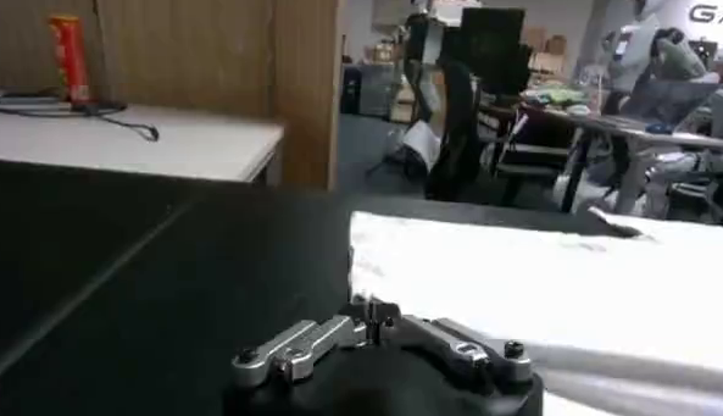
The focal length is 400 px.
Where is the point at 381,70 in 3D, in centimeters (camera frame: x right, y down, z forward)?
(29.3, -209.5, 615.4)

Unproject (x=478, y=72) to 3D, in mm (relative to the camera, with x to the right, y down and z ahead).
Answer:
(673, -779, 2343)

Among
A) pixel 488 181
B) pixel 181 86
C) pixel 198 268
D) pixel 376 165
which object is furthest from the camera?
pixel 376 165

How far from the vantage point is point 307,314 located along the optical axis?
315 mm

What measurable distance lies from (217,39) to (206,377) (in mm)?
1237

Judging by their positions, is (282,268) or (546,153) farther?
(546,153)

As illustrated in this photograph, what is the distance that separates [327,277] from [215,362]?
13.2 cm

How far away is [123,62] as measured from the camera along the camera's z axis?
1.23 m

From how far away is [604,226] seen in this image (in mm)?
552

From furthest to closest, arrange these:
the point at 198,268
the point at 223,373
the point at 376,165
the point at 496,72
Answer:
1. the point at 376,165
2. the point at 496,72
3. the point at 198,268
4. the point at 223,373

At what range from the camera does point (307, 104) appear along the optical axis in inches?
43.02

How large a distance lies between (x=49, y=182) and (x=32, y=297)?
28.8 centimetres

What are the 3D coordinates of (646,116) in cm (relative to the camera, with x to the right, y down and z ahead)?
(130.3, -41.7, 186.9)

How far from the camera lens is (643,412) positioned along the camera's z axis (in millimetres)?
248

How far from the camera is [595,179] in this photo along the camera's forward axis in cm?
310.0

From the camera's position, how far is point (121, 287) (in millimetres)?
324

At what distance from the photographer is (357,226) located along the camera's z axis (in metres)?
0.47

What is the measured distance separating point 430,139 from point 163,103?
8.873 feet

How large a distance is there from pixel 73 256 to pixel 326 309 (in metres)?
0.24

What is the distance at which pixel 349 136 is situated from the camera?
4.92m

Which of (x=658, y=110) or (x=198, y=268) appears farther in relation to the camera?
(x=658, y=110)

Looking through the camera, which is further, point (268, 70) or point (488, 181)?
point (488, 181)

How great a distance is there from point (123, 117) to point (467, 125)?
1220 millimetres
